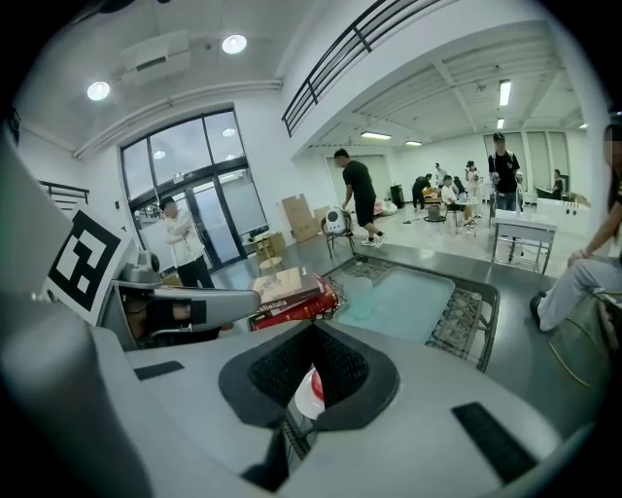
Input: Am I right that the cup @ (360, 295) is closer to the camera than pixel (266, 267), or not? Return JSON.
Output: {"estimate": true}
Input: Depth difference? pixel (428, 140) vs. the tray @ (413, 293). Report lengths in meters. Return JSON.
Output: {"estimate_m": 3.34}
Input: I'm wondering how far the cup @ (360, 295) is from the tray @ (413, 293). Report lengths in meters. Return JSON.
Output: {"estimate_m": 0.19}
